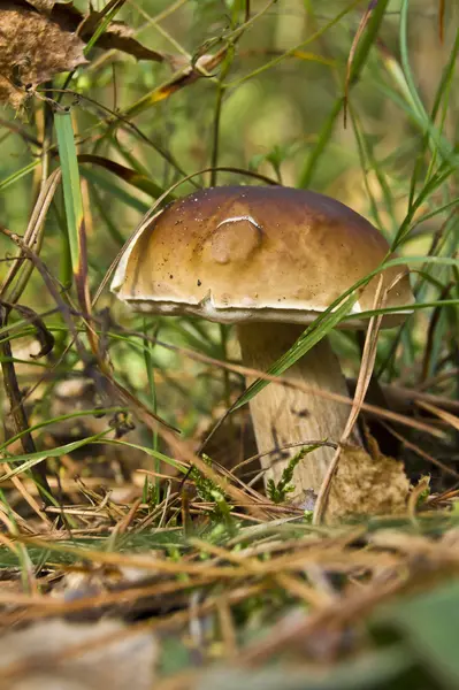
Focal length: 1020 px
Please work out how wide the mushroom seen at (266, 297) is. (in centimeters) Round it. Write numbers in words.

Eight centimetres

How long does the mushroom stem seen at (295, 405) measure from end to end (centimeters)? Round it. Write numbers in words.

Six centimetres

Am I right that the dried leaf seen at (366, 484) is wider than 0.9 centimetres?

Yep

